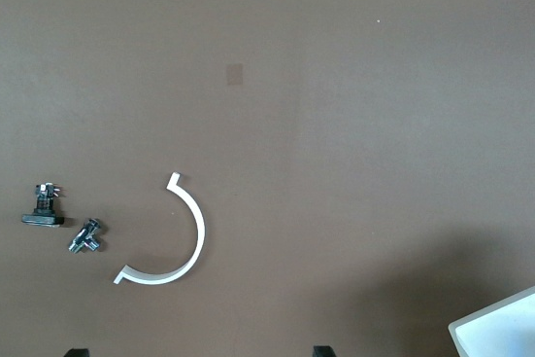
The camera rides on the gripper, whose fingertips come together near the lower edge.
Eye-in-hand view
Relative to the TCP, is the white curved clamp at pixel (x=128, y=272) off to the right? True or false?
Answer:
false
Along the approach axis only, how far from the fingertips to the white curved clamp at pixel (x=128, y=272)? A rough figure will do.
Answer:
16 inches
